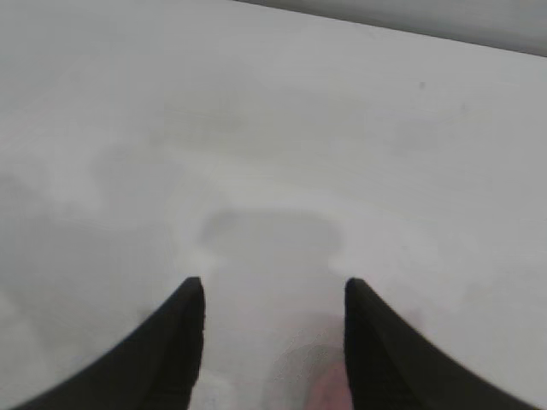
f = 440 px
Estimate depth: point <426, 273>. Its depth is about 0.254 m.
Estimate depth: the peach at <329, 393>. Its depth is about 0.245 m.
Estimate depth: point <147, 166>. Its depth is about 0.275 m.
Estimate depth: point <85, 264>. Its depth is about 0.262 m.
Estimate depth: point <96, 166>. Its depth is about 0.276 m.
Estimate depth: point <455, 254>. Its depth is about 0.258 m.
